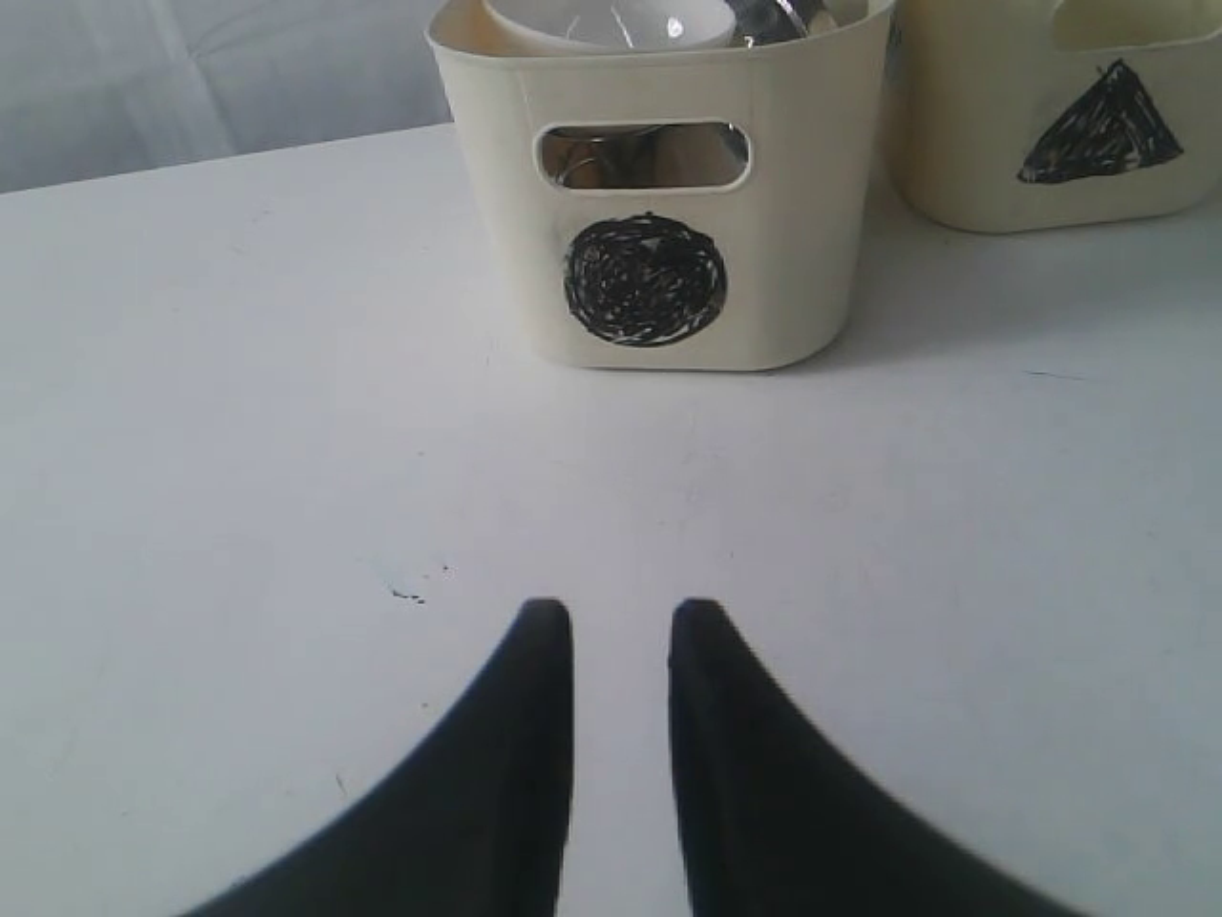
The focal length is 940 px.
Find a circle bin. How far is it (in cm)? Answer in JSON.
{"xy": [715, 262], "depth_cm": 37.7}
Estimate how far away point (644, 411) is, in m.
0.410
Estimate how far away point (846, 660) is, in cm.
29.4
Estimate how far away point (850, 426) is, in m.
0.386
